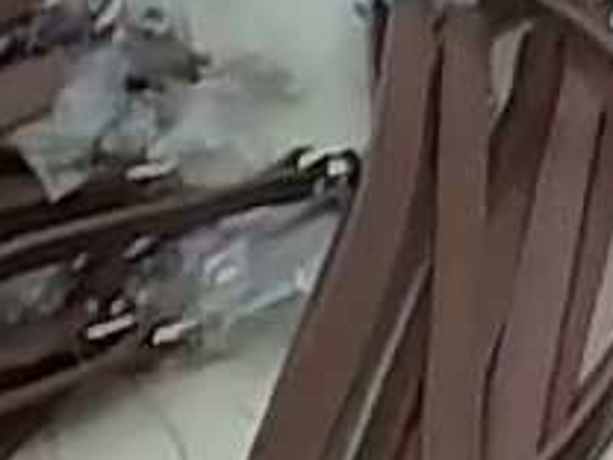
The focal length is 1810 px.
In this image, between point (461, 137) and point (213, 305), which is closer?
point (213, 305)

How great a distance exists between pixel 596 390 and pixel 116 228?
132mm

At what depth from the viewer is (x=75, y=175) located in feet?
1.574

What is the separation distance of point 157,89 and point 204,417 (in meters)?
0.124

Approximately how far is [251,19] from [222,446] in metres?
0.246

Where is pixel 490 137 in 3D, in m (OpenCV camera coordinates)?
(0.057, -0.029, 0.562)

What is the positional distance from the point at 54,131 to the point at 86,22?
71mm

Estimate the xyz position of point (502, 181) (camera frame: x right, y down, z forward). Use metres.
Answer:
(0.058, -0.014, 0.536)

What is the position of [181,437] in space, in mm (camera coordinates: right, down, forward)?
(-31, 52, 461)

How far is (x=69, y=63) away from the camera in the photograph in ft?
1.697

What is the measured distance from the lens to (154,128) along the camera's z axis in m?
0.556

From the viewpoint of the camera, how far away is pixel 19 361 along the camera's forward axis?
44.7 centimetres

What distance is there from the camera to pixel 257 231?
51.5cm

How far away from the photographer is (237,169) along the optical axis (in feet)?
1.749

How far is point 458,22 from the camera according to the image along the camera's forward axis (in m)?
0.600

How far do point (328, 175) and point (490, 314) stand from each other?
0.066 meters

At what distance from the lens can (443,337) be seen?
1.561ft

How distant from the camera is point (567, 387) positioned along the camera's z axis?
462 mm

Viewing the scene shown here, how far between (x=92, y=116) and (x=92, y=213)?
2.9 centimetres
